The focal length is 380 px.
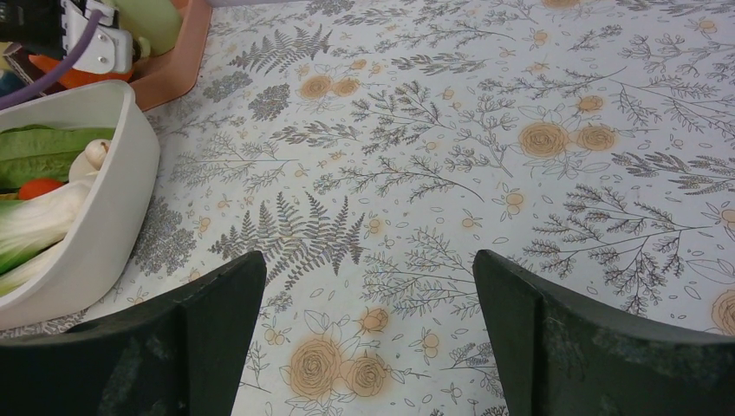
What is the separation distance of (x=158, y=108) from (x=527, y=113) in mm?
479

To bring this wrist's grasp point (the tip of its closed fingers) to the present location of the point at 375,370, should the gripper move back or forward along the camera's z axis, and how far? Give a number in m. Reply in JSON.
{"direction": "forward", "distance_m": 0.115}

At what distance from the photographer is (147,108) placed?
20.60 inches

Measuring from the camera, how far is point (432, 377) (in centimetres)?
25.2

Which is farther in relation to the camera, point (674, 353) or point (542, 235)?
point (542, 235)

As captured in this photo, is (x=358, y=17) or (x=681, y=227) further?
(x=358, y=17)

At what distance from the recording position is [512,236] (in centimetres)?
28.6

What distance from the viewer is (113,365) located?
63 millimetres

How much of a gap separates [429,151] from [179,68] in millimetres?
374

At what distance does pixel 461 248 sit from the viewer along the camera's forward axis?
0.293 metres

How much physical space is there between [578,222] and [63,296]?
42.7cm

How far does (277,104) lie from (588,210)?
0.348 m

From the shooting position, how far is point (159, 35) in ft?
1.794

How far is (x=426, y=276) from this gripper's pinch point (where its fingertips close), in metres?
0.150

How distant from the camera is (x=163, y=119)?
503mm

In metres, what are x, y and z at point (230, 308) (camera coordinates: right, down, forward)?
(-0.043, 0.029, 0.113)

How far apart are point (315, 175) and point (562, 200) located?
8.79 inches

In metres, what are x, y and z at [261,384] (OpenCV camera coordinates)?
(-0.083, 0.130, 0.281)

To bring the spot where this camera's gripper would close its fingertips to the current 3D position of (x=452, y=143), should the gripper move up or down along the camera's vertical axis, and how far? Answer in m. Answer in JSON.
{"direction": "up", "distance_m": 0.082}

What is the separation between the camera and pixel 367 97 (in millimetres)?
412

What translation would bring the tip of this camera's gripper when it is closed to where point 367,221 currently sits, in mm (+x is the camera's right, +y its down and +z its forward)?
(-3, -10, 180)

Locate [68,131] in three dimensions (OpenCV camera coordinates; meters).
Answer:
(-0.362, -0.097, 0.445)

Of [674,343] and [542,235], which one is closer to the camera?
[674,343]

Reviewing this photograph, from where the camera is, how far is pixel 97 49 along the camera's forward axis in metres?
0.365

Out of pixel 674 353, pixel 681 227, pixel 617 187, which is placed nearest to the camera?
pixel 674 353

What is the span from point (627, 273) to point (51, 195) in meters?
0.487

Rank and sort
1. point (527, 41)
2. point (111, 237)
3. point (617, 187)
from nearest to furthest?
point (617, 187) → point (111, 237) → point (527, 41)
